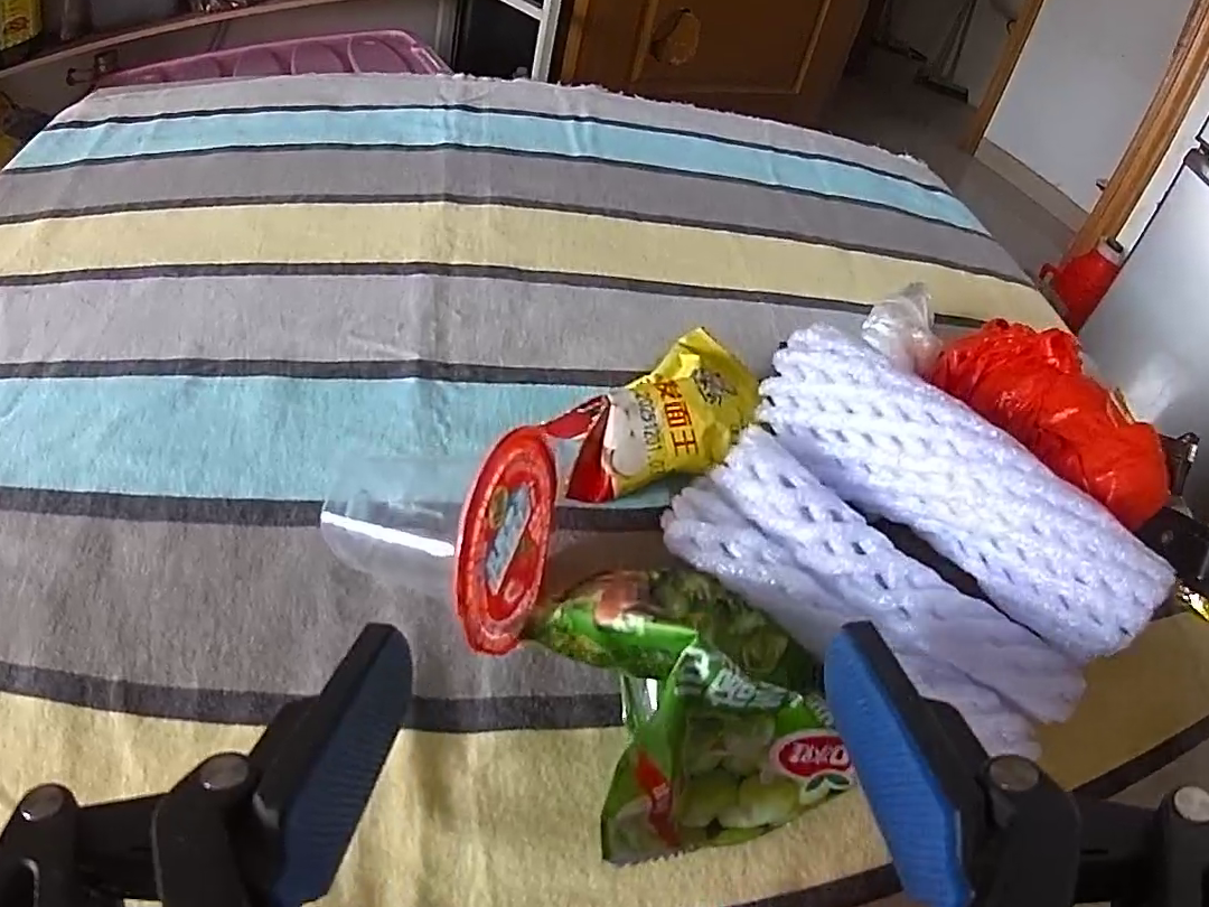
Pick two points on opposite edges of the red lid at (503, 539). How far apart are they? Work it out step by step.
Actual size ≈ 4.5 cm
Edges: (490, 653), (517, 429)
Size in pixels = √((517 - 490)² + (653 - 429)²) = 226 px
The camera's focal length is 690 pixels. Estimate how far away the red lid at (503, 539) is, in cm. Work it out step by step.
Distance from the camera = focal length × actual size / size in pixels = 690 × 4.5 / 226 = 13.7 cm
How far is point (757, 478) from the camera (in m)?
0.152
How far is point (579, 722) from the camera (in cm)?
14.0
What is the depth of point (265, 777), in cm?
7.0
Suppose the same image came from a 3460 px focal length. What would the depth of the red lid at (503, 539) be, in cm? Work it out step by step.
Distance from the camera = focal length × actual size / size in pixels = 3460 × 4.5 / 226 = 68.9 cm
